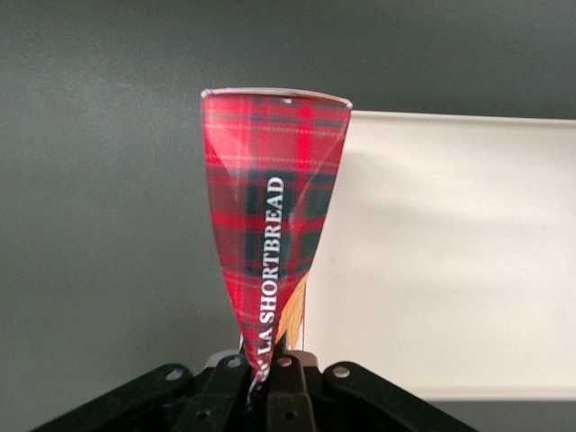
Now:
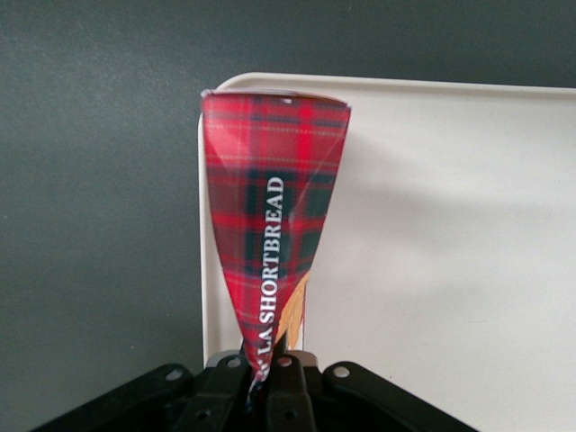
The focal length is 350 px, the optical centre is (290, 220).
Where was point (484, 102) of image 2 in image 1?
[459, 126]
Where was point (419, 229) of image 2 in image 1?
[413, 219]
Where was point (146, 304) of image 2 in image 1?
[210, 276]
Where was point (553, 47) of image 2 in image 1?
[506, 88]
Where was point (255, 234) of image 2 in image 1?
moved
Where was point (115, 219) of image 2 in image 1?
[191, 211]
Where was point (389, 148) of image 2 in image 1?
[390, 160]
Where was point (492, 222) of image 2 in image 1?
[468, 214]
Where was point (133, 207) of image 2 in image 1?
[204, 203]
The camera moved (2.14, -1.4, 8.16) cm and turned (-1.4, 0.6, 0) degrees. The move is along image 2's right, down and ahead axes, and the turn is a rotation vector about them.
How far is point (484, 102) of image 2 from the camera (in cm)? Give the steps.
In image 1: (459, 126)
Lens distortion: small
With the camera's turn undone = (459, 126) rotated by (1.4, -0.6, 0) degrees = (456, 117)
Shift in x = 456 - 484 = -28 px
Pixels from centre = 456 - 290 = 166 px
Depth = (focal length * move right - pixels from centre * move ahead) / shift = (350 * 2.14 - 166 * 8.16) / (-28) = (749 - 1354.56) / (-28) = -605.56 / (-28) = 21.6 cm
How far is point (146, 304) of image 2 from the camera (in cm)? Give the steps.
In image 1: (210, 276)
Lens distortion: small
With the camera's turn undone = (210, 276) rotated by (1.4, -0.6, 0) degrees = (206, 267)
Shift in x = 206 - 146 = 60 px
Pixels from centre = 206 - 290 = -84 px
Depth = (focal length * move right - pixels from centre * move ahead) / shift = (350 * 2.14 - (-84) * 8.16) / 60 = (749 - (-685.44)) / 60 = 1434.44 / 60 = 23.9 cm
